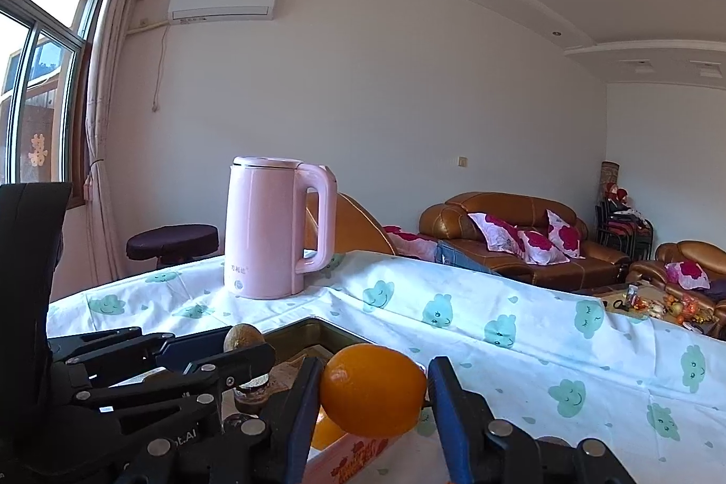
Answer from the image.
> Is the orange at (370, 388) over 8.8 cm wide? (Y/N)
N
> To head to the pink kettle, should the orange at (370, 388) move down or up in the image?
up
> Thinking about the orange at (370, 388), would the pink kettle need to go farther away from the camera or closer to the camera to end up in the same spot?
closer
